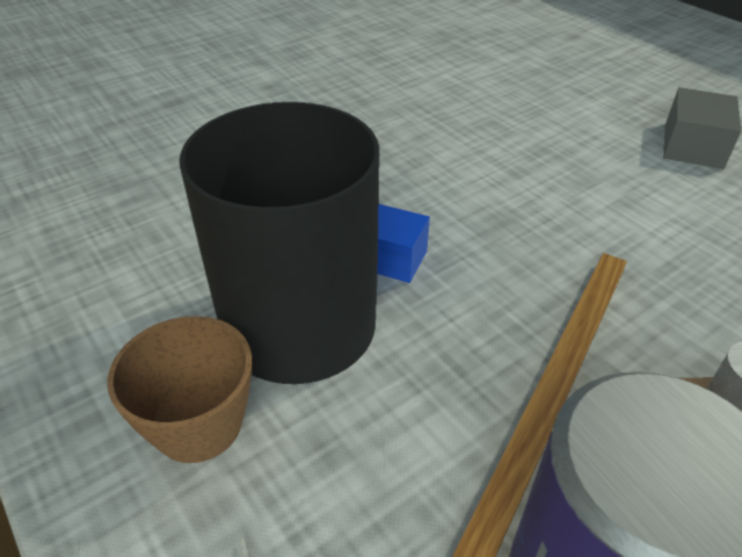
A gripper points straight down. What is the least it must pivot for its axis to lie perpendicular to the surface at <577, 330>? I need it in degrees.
0
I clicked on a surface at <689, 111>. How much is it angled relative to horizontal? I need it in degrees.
0
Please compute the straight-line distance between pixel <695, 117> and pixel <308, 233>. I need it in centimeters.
36.1
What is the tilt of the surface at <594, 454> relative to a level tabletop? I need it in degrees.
0
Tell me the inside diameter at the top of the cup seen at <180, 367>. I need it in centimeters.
6.0
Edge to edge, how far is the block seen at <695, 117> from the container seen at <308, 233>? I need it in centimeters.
28.1
